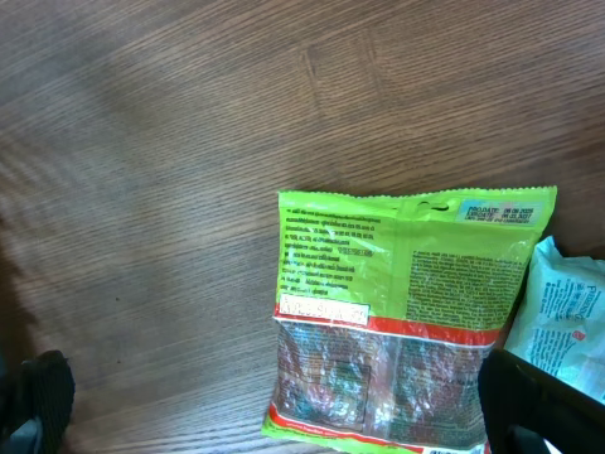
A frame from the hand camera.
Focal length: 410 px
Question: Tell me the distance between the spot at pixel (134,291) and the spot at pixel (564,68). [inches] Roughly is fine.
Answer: roughly 11 in

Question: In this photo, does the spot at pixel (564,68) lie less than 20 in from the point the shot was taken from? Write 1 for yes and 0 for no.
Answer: 1

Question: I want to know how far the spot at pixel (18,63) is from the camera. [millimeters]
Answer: Roughly 257 mm.

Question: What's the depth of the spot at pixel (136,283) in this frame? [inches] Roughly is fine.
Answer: Roughly 11 in.

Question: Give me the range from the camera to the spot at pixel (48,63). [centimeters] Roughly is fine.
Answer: Maybe 26 cm.

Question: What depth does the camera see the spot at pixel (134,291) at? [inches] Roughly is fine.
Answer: The depth is 11 in.

